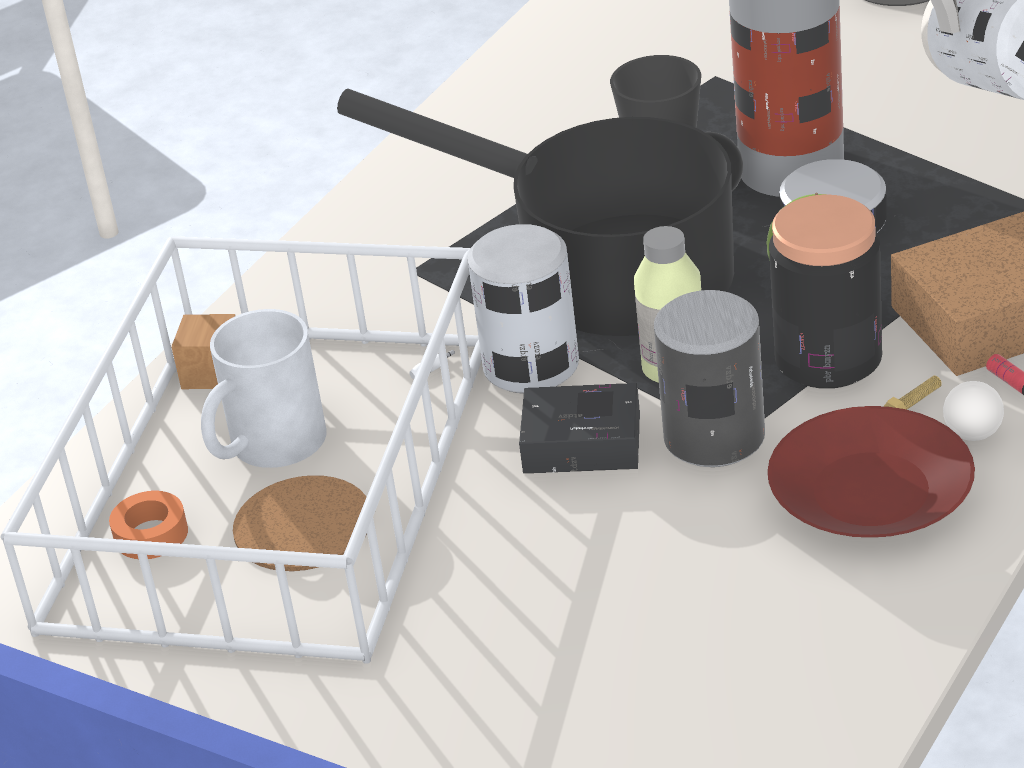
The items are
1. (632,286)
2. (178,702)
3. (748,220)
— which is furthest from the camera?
(748,220)

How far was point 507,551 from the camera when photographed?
1.77 meters

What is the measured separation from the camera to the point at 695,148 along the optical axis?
2014 millimetres

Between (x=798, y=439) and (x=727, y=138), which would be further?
(x=727, y=138)

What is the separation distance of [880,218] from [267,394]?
0.53 meters

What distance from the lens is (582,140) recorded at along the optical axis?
2.03 metres

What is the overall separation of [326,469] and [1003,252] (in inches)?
21.05

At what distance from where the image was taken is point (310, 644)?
5.586ft

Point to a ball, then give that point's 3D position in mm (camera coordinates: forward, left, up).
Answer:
(973, 410), at (1786, -327, -19)

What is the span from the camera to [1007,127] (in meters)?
2.13

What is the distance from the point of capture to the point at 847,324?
6.025 ft

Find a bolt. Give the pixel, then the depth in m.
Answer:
(915, 394), 1.845 m

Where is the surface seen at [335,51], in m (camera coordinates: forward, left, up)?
(4.075, 0.285, 0.537)

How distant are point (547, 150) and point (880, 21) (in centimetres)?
43.9

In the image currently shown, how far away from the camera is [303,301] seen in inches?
77.83

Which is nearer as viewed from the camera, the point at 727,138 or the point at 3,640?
the point at 3,640

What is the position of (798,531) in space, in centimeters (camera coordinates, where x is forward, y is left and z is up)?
(175.7, -19.9, -10.3)

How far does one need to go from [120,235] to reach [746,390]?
2.08 metres

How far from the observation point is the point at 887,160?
2.11 m
